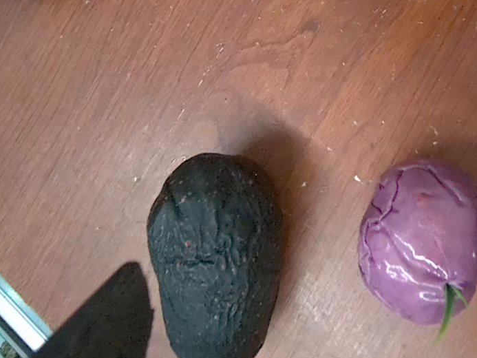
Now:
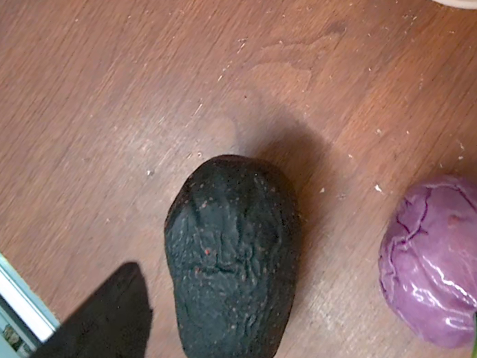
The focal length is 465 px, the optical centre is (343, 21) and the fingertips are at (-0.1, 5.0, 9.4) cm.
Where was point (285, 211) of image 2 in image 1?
[264, 202]
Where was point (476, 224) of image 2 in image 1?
[445, 201]
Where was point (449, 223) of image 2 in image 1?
[418, 200]
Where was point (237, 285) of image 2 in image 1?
[217, 275]
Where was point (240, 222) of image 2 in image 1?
[218, 214]
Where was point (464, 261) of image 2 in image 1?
[433, 236]
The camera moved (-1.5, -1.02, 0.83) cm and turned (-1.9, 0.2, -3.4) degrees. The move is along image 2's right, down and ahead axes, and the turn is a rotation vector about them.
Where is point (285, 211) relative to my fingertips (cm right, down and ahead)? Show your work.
Match in image 1: (264, 202)
Lens distortion: small
With the camera's turn undone = (264, 202) rotated by (1.9, -0.2, 3.4) degrees = (253, 180)
Shift in x = 253 - 285 = -32 px
Pixels from centre = 253 - 343 = -90 px
Depth = (focal length * move right - pixels from centre * move ahead) / shift = (465 * (-1.5) - (-90) * 0.83) / (-32) = (-697.5 - (-74.7)) / (-32) = -622.8 / (-32) = 19.5 cm
Right of the camera ≈ -2.4 cm
Down from the camera ≈ 7.5 cm
Offset = (right, down, depth) - fingertips = (-2.4, 7.5, 19.5) - (-0.1, 5.0, 9.4) = (-2.3, 2.5, 10.1) cm
Between the fingers? no
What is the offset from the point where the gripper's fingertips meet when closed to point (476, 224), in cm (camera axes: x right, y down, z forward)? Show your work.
Match in image 1: (445, 201)
Lens distortion: small
With the camera's turn undone = (445, 201) rotated by (1.9, -0.2, 3.4) degrees = (432, 189)
Shift in x = 432 - 476 = -44 px
Pixels from centre = 432 - 343 = 89 px
Depth = (focal length * move right - pixels from centre * move ahead) / shift = (465 * (-1.5) - 89 * 0.83) / (-44) = (-697.5 - 73.87) / (-44) = -771.37 / (-44) = 17.5 cm
Right of the camera ≈ 5.1 cm
Down from the camera ≈ 7.2 cm
Offset = (right, down, depth) - fingertips = (5.1, 7.2, 17.5) - (-0.1, 5.0, 9.4) = (5.2, 2.2, 8.1) cm
Between the fingers? no
